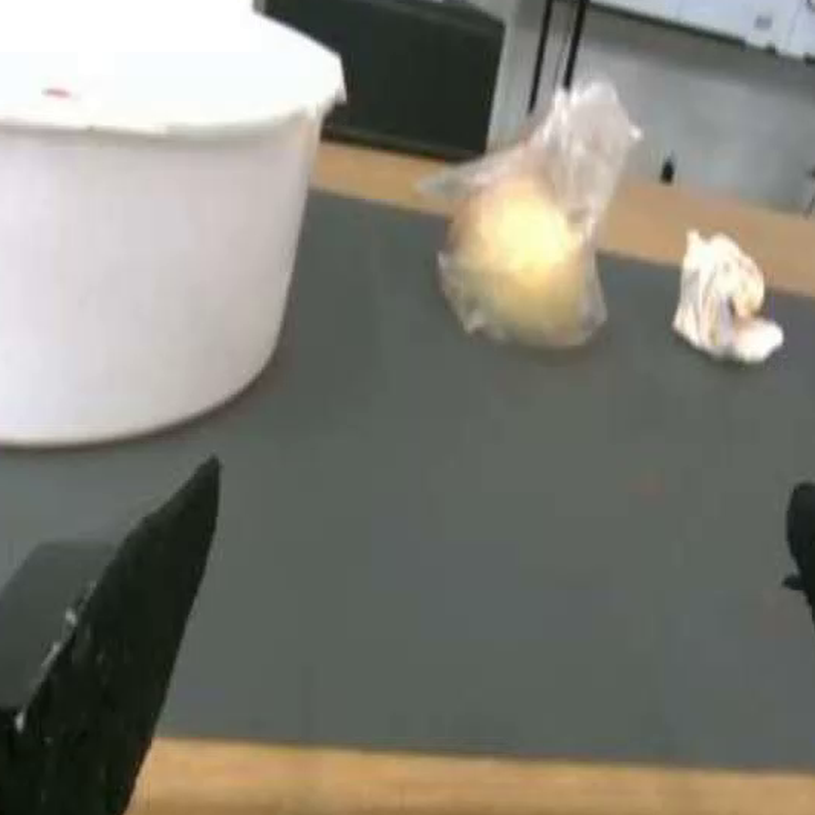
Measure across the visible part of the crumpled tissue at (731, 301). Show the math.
Real size ~ 6.3 cm
Edges: (723, 358), (740, 248)
Size in pixels = sqrt((740 - 723)**2 + (358 - 248)**2) = 111 px
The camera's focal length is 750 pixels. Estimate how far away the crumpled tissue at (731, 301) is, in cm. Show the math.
Depth = focal length * real size / size in pixels = 750 * 6.3 / 111 = 42.6 cm
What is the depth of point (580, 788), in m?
0.20
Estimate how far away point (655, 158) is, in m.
3.31
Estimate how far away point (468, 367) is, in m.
0.36
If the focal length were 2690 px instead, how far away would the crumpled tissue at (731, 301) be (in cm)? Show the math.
Depth = focal length * real size / size in pixels = 2690 * 6.3 / 111 = 152.7 cm
